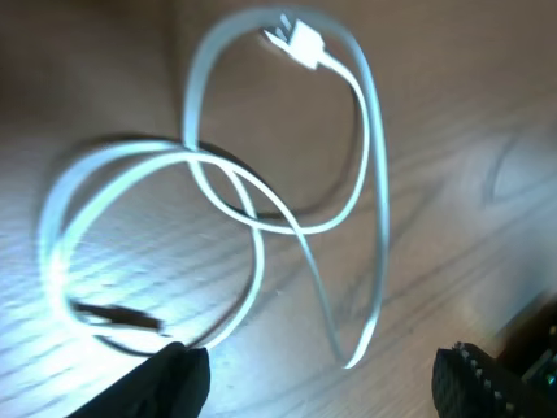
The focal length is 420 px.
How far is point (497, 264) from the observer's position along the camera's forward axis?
1.053 ft

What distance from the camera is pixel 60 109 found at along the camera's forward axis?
0.506 ft

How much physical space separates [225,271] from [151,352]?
47 millimetres

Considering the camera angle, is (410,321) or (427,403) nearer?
(410,321)

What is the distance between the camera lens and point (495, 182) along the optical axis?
0.962ft

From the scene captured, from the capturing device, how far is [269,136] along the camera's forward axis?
0.196 metres

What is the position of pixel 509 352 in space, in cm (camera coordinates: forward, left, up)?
(36.7, -21.4, -13.3)

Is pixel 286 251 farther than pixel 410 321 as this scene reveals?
No

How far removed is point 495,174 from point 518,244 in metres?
0.080

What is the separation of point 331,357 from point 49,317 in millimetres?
151

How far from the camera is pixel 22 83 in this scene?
0.148 m

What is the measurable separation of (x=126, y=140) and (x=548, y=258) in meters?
0.371

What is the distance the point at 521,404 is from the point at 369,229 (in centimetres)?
17.9

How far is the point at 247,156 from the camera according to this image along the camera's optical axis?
19.3 centimetres

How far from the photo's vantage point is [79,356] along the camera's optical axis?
0.176 metres

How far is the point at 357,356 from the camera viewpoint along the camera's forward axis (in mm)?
261

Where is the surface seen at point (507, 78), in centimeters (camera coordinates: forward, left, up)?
(27.4, -15.6, 8.9)

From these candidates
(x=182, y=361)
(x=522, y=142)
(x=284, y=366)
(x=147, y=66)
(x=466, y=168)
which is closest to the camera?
(x=182, y=361)

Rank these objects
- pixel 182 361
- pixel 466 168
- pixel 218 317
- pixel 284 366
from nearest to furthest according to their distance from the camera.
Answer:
pixel 182 361
pixel 218 317
pixel 284 366
pixel 466 168

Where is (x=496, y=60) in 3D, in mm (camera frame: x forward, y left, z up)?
(265, -143, 98)

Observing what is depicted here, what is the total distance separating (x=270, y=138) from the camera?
0.196 metres

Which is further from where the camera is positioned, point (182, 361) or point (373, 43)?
point (373, 43)

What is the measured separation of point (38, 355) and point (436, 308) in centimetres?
24.0
